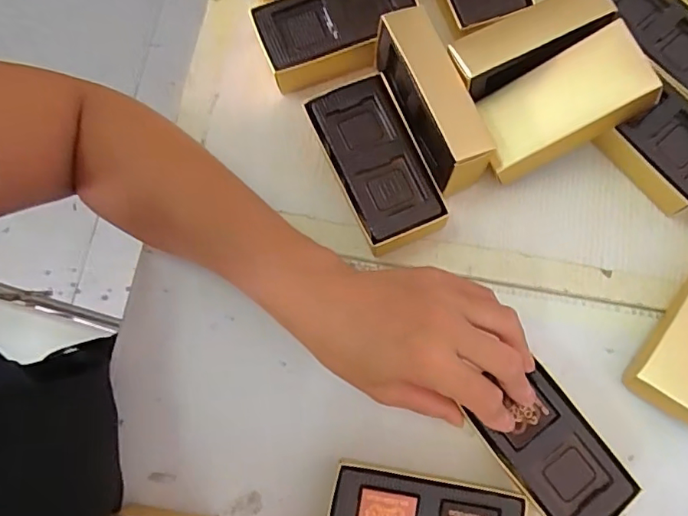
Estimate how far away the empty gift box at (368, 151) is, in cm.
37.0
